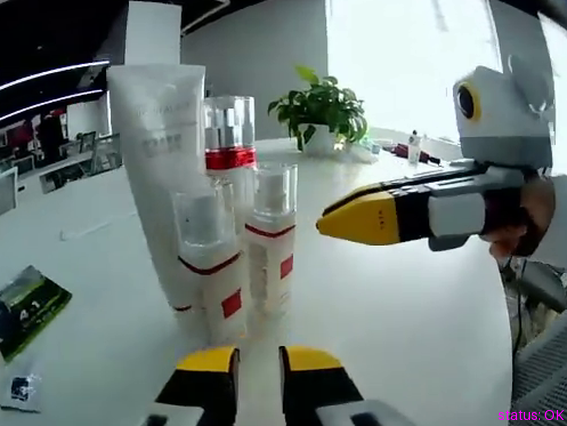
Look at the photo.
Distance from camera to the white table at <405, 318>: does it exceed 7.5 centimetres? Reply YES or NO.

YES

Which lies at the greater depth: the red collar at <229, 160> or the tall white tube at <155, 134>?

the red collar

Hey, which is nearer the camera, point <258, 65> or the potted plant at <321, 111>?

the potted plant at <321, 111>

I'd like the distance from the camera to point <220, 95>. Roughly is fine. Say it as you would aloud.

two hundred ninety centimetres

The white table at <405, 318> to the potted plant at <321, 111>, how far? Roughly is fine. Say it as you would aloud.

seventy-nine centimetres

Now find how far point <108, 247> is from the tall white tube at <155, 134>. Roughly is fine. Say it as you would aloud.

twenty-five centimetres

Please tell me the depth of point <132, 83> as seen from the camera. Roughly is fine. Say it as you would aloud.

nine centimetres

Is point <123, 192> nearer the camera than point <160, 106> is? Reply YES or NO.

NO

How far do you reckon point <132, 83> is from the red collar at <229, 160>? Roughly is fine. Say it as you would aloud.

eight centimetres

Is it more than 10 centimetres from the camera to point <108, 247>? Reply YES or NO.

YES

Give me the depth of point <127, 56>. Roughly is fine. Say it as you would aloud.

one hundred eighty centimetres

